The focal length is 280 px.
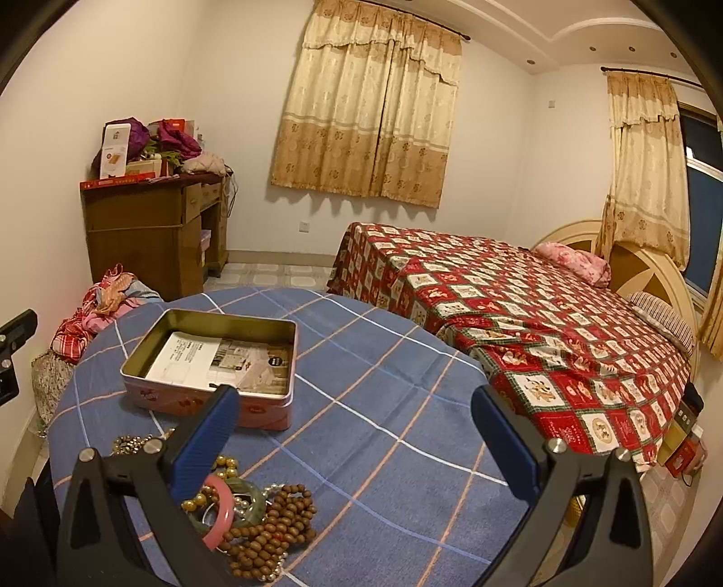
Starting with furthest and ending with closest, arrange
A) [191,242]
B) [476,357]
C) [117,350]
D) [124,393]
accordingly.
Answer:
[191,242]
[476,357]
[117,350]
[124,393]

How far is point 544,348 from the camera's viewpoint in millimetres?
461

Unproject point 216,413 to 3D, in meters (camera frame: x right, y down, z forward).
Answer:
(-0.047, 0.037, 0.083)

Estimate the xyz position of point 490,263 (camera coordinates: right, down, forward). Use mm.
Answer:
(635, -204, 1161)

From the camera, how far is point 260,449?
0.787ft

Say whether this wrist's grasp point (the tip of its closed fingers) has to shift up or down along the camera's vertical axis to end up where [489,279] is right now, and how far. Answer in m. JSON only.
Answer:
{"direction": "up", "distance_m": 0.135}

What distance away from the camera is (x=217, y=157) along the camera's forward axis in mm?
1395

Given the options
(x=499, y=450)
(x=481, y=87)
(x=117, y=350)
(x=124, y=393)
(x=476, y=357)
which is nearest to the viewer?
(x=499, y=450)

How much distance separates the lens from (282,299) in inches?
20.18

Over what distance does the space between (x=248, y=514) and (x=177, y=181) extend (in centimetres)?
122.7

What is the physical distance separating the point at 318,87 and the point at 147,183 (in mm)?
1618

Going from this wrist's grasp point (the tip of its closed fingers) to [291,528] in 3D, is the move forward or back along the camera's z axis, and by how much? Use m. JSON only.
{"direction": "forward", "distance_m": 0.020}

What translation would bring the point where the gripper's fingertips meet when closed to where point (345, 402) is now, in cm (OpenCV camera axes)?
(-0.9, 7.8, 19.1)

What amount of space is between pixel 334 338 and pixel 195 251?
122.2 cm

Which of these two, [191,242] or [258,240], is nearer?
[191,242]

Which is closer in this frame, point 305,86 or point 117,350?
point 117,350

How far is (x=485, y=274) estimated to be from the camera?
0.95 m

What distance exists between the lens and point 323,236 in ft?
7.93

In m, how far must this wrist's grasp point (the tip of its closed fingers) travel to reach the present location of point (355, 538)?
0.16

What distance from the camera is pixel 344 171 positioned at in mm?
2091

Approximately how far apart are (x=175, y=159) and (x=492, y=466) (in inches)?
68.65

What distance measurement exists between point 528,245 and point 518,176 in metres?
0.82

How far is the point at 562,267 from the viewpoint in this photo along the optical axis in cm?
156.3

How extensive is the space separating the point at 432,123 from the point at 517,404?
2.47m

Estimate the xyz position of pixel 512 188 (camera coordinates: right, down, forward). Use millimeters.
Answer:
(1765, -1327, 2492)

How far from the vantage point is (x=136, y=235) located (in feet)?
3.16

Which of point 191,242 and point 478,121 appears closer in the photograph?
point 191,242
